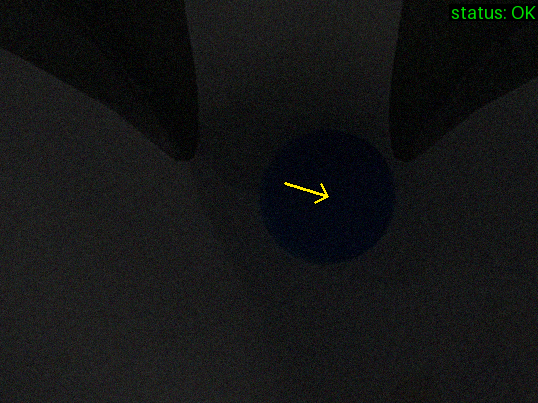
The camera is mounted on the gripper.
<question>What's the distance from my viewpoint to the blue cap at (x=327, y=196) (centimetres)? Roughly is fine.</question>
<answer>Roughly 14 centimetres.</answer>
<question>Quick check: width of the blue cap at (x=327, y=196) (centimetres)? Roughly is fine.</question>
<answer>Approximately 3 centimetres.</answer>
